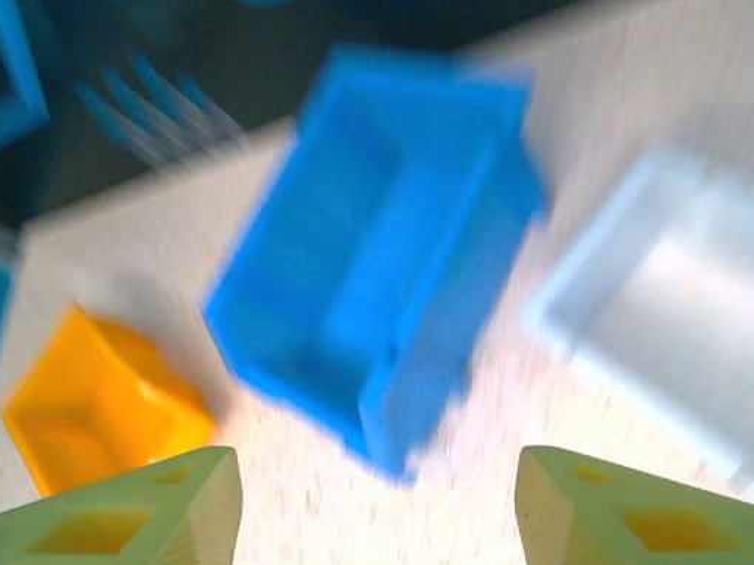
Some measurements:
Q1. How far off is the white bin located at x=697, y=307 from the hand's fingertips? Use centimetres. Return JSON.
A1. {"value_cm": 31.4}

